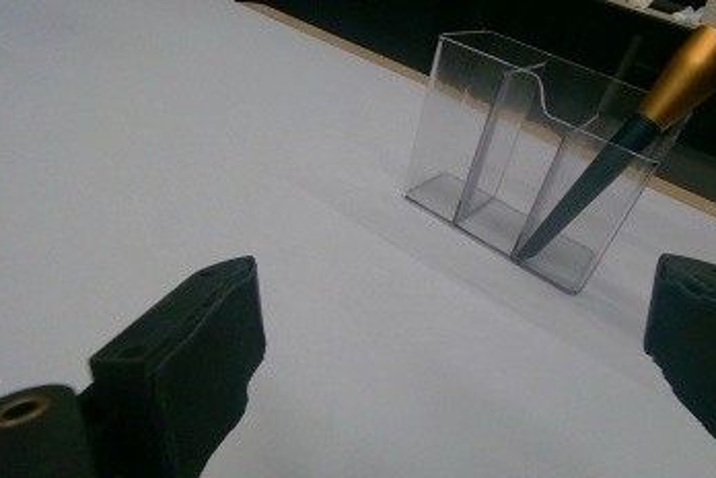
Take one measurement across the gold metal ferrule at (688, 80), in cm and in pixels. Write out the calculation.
Physical size ≈ 2.5 cm
Edge pixels: (670, 62), (706, 98)
Apparent size = √((706 - 670)² + (98 - 62)²) = 51 px
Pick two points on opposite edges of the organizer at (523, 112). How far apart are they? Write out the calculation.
Physical size ≈ 12.3 cm
Edge pixels: (429, 88), (631, 207)
Apparent size = √((631 - 429)² + (207 - 88)²) = 234 px
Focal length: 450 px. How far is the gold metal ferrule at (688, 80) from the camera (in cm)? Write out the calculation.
Distance = focal length × physical size / apparent size = 450 × 2.5 / 51 = 22.1 cm
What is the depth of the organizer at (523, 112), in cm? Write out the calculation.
Distance = focal length × physical size / apparent size = 450 × 12.3 / 234 = 23.7 cm
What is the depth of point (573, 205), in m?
0.23
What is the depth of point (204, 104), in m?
0.34
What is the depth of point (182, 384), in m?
0.06
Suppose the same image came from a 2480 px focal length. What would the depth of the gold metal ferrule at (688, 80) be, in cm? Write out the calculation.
Distance = focal length × physical size / apparent size = 2480 × 2.5 / 51 = 121.6 cm
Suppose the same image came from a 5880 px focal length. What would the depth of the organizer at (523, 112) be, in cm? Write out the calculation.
Distance = focal length × physical size / apparent size = 5880 × 12.3 / 234 = 309.1 cm
